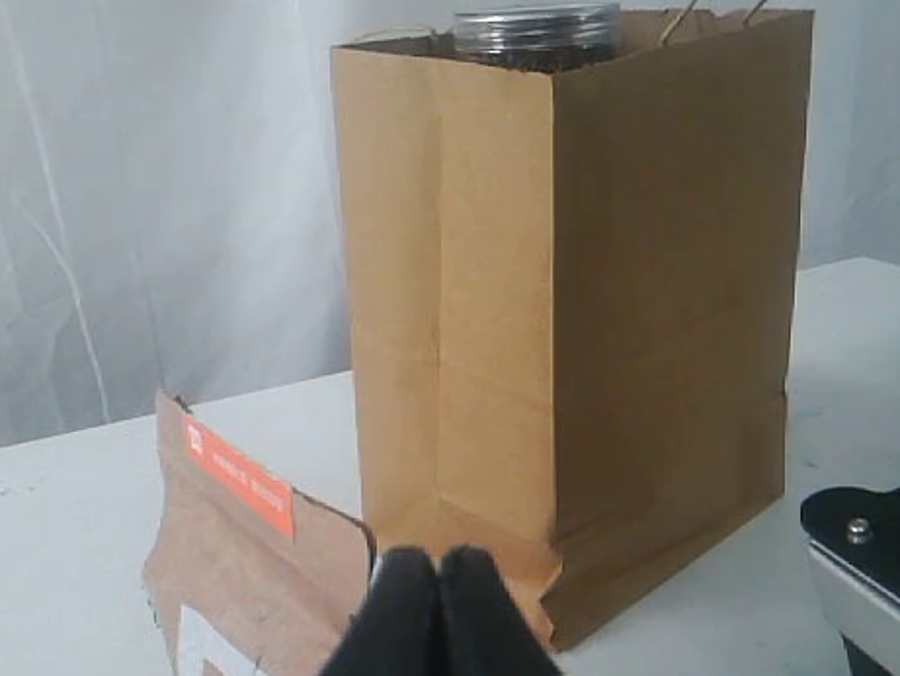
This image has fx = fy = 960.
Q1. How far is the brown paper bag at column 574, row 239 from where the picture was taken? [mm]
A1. Maybe 355mm.

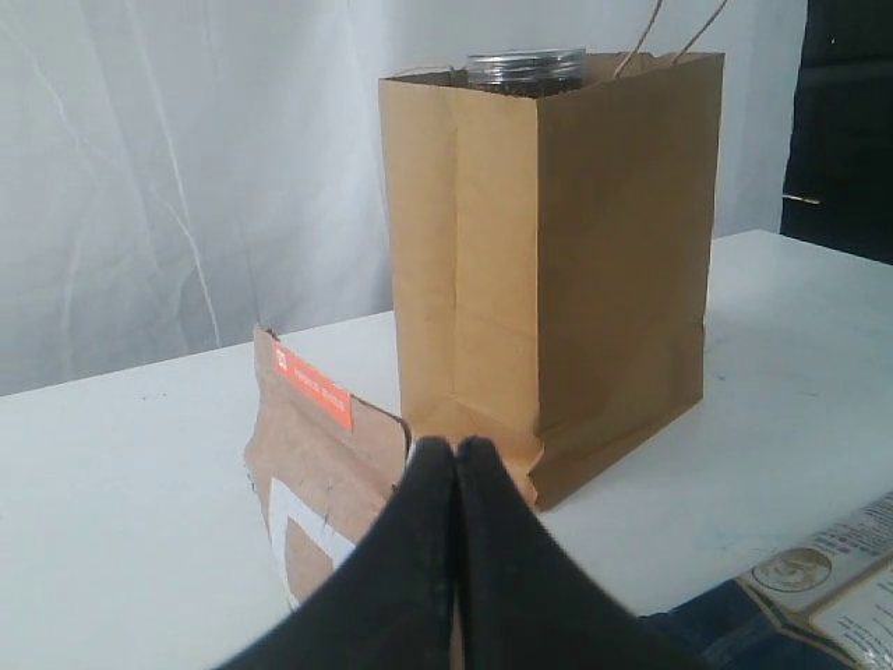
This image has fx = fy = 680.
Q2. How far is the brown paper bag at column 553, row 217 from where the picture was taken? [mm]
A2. Maybe 356mm.

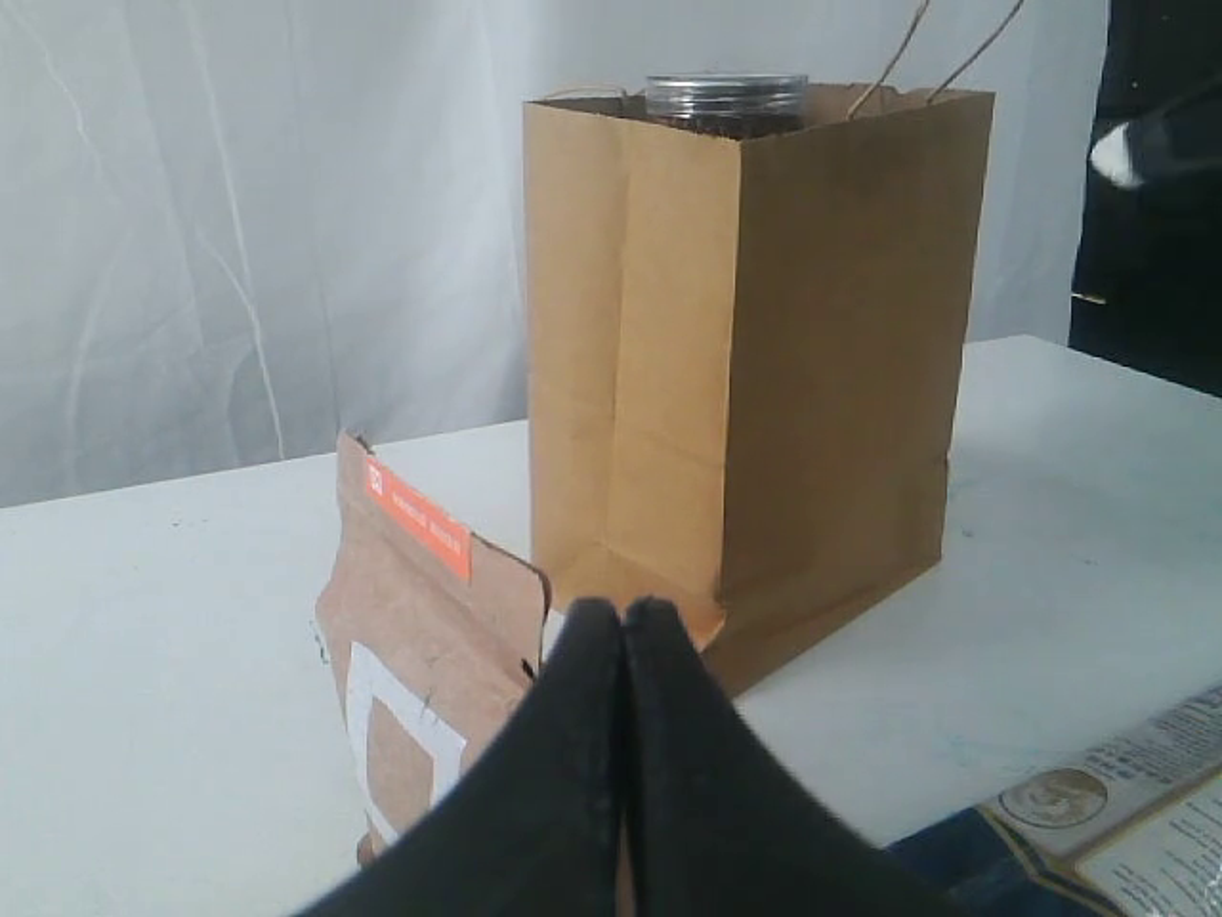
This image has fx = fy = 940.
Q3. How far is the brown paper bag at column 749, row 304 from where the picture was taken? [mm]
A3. Maybe 355mm.

